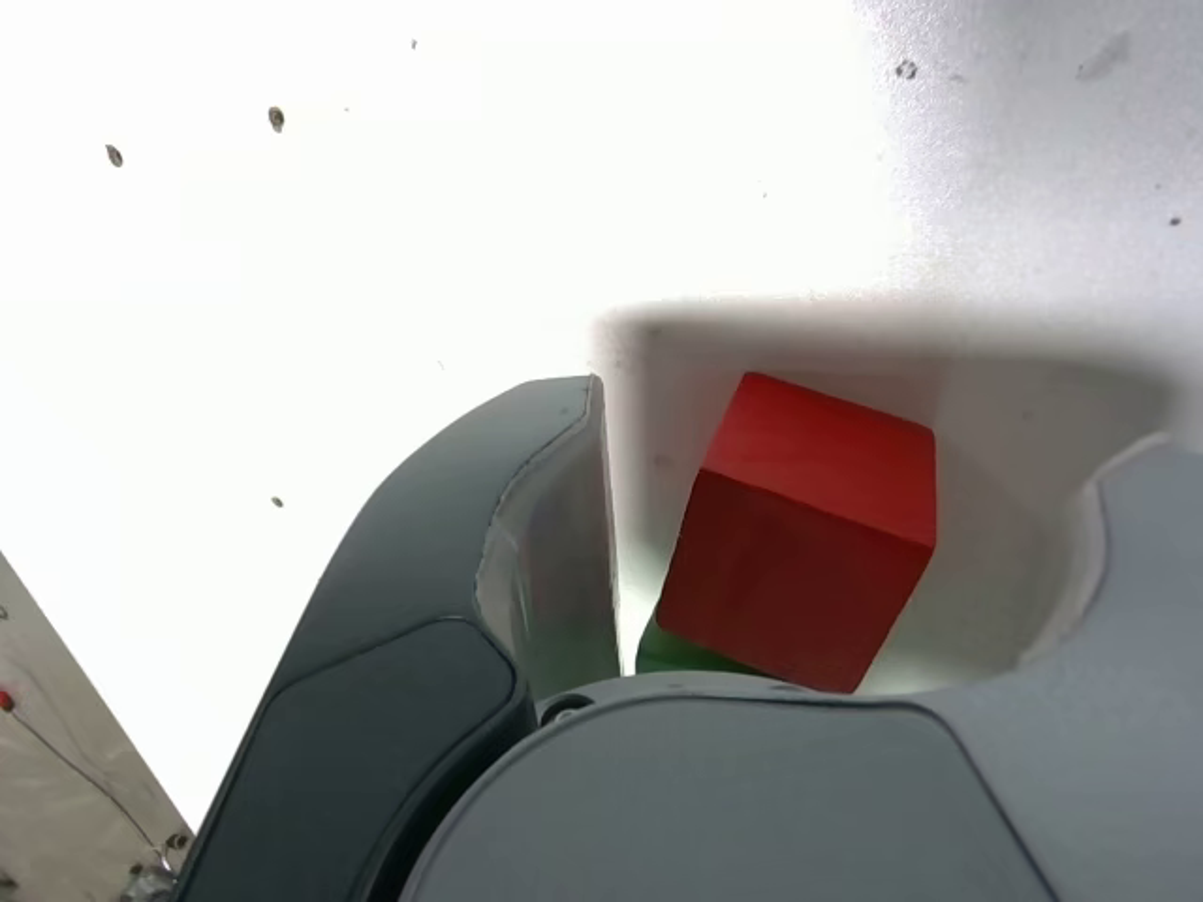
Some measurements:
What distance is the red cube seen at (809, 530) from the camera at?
118 millimeters.
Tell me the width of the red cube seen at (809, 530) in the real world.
38 millimeters.
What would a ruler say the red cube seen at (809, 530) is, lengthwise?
55 millimeters.
